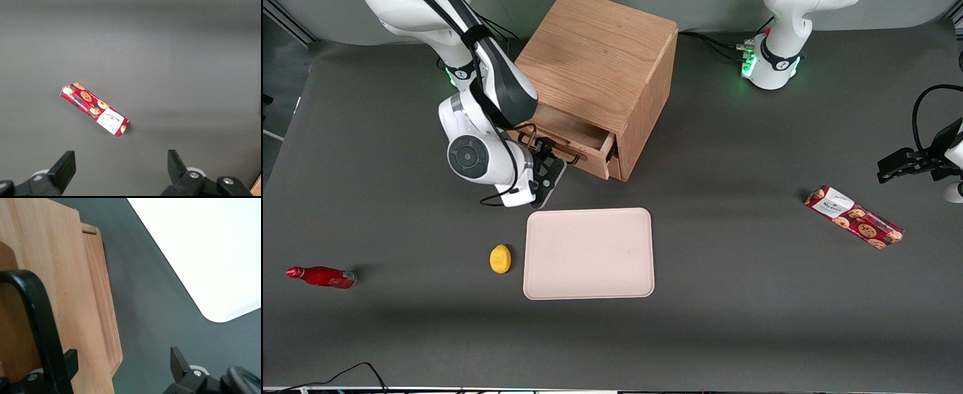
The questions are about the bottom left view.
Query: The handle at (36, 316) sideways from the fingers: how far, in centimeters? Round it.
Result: 4cm to the left, approximately.
